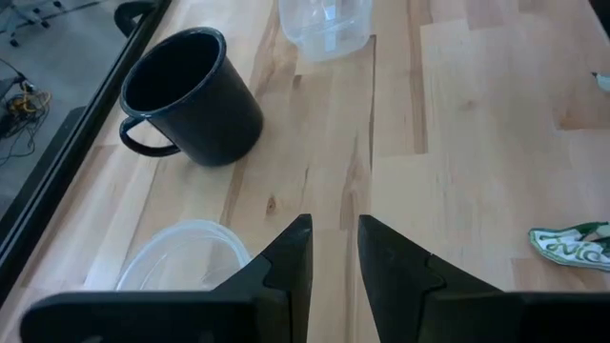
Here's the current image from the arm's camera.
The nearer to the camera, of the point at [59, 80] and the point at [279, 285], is the point at [279, 285].
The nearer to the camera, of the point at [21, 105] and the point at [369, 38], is the point at [369, 38].
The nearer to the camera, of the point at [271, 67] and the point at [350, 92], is the point at [350, 92].
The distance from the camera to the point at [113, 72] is 17 inches.
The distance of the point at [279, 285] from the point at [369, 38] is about 13 inches.
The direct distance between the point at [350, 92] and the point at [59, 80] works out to 114 inches.
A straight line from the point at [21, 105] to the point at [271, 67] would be 111 inches long.
